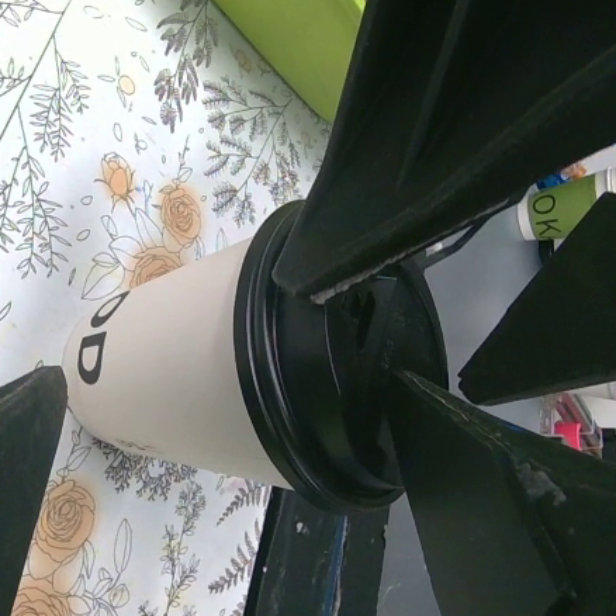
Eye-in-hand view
Q1. The black lid @ (315,364), left of the hand or right of it?
A1. right

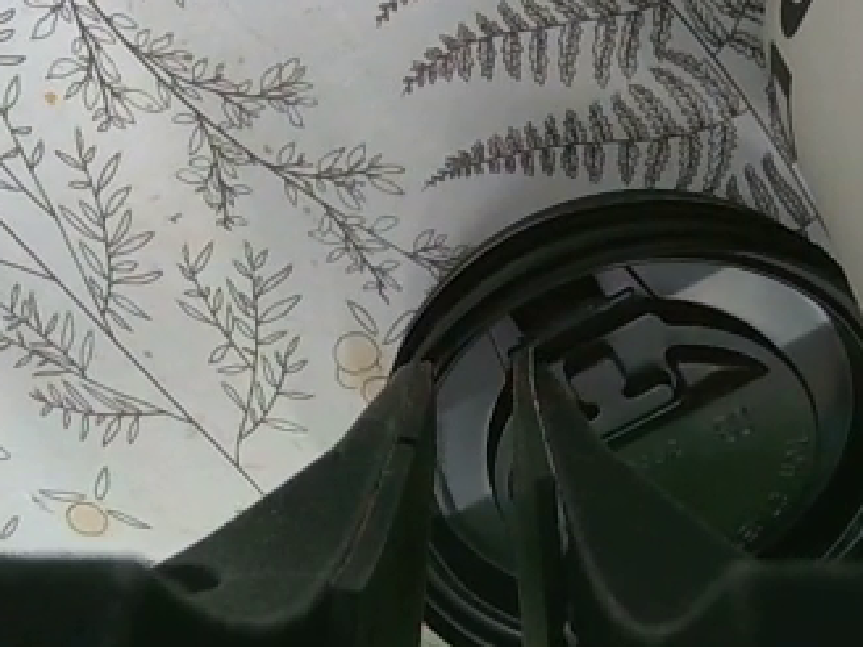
Q2. The black lid, left of the hand or right of it?
A2. right

